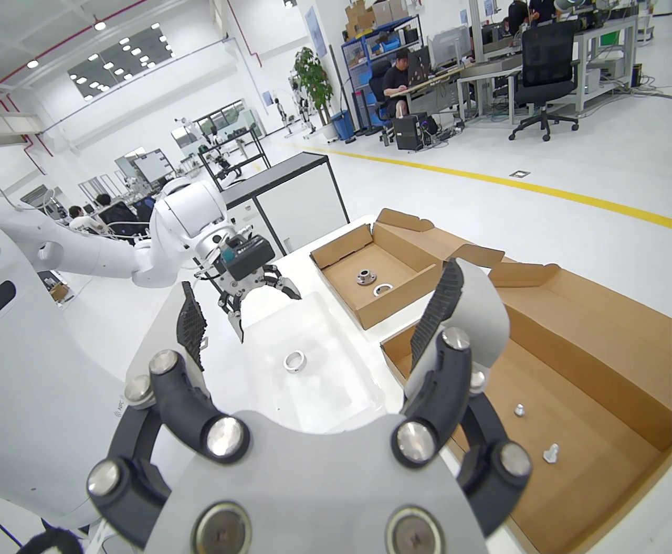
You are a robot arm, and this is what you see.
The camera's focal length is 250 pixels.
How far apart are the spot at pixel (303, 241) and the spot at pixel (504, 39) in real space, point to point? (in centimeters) Around 444.8 centimeters.
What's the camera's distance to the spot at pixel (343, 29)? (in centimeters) Depth: 433.1 centimeters.
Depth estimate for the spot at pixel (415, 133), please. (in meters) The camera is 3.393 meters from the spot at pixel (415, 133).
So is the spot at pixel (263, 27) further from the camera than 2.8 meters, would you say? Yes
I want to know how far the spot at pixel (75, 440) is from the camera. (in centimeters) Estimated at 32.9 centimeters.
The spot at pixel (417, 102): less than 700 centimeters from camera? Yes
